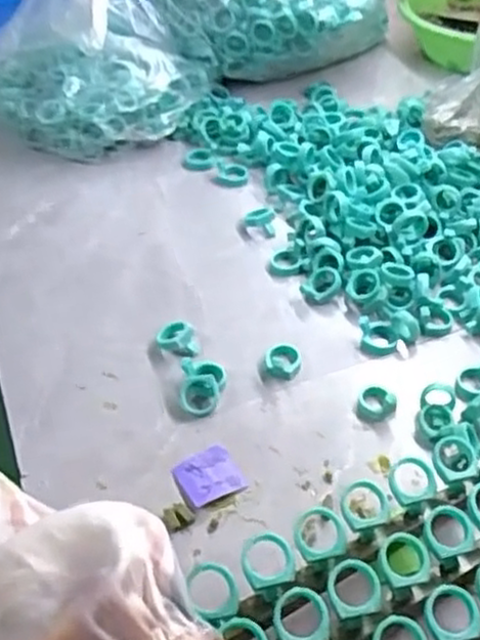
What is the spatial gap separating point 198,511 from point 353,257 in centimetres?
25.4

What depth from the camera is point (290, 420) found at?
0.52 meters

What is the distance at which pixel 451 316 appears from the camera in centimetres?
57.8

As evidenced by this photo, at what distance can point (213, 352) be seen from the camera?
0.57 meters

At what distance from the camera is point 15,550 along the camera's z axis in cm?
29.2

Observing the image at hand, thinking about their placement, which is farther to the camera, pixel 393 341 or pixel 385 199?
pixel 385 199

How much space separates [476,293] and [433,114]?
247mm

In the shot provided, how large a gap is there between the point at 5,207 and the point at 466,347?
453 millimetres

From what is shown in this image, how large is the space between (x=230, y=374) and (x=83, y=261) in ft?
0.61

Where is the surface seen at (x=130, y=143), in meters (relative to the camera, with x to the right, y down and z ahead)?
(-0.109, -0.178, 0.770)

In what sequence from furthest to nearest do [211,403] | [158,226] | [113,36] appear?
[113,36] → [158,226] → [211,403]

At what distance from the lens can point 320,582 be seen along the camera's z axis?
1.321ft

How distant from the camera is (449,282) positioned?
1.978ft

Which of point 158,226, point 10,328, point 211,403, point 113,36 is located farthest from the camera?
point 113,36

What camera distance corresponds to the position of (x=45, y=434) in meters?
0.52

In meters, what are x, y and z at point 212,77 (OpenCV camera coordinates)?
(-0.028, -0.267, 0.829)

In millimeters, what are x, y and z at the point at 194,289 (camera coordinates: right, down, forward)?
(-36, -25, 623)

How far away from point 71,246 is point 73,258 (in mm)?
17

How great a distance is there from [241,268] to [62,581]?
0.39 m

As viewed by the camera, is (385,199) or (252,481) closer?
(252,481)

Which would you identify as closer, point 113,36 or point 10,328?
point 10,328

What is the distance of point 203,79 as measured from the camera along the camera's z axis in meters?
0.82

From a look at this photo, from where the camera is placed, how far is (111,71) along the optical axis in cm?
77.6
